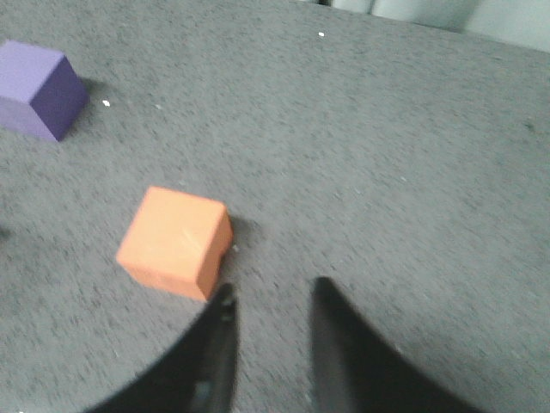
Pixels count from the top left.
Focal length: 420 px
**Question:** Need to know if the point at x=449, y=214 is further from the camera than the point at x=521, y=376. (yes/no)
**Answer:** yes

**Question:** quick q: the point at x=470, y=39 farther from cam than the point at x=53, y=231? (yes/no)
**Answer:** yes

**Question:** Estimate depth: the point at x=165, y=89. Measure in m.
**Answer:** Around 0.438 m.

**Question:** Give the depth of the point at x=27, y=98 relative to the camera. Measure in m.
**Answer:** The camera is 0.353 m from the point at x=27, y=98.

**Question:** Work out how far the point at x=423, y=209 is from the camera's viewpoint. Measure in m.
**Answer:** Its depth is about 0.376 m.

**Question:** How far does the point at x=449, y=214 sit from the point at x=423, y=209 in m?
**Answer:** Around 0.022 m, point to point.

